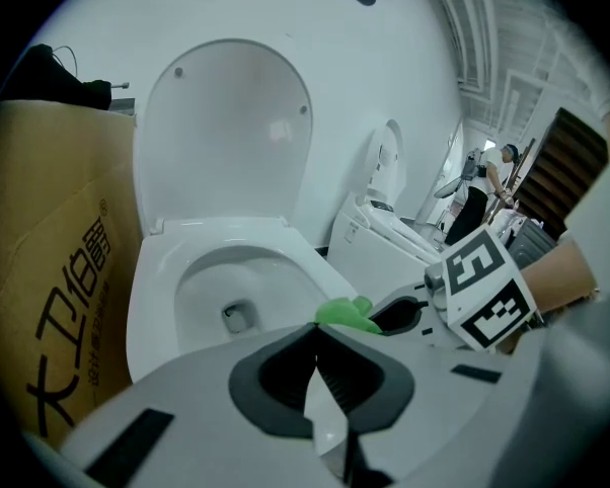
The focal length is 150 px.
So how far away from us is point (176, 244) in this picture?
Roughly 0.231m.

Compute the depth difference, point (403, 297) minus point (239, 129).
Looks like -0.083m.

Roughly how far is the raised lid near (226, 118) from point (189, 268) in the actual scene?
Around 0.281m, point to point.

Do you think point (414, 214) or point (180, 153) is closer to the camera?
Going with point (180, 153).

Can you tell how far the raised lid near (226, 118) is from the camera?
I'd estimate 0.226m.

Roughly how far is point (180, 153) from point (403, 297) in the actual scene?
The distance is about 0.423m.

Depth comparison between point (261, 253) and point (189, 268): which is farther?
Point (261, 253) is the more distant one.

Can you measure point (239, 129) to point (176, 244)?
approx 0.248m

